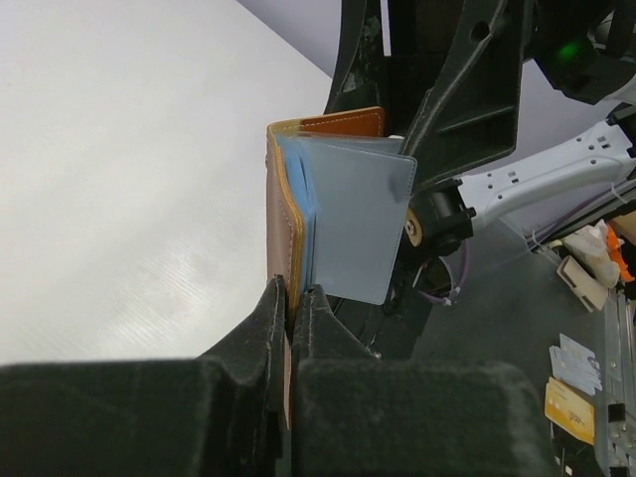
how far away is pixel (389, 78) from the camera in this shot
23.9 cm
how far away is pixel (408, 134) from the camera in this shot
17.6 cm
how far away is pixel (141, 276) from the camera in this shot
42.7 cm
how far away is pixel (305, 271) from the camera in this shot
12.8 cm
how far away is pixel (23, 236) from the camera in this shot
39.2 cm
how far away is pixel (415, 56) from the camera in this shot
22.4 cm
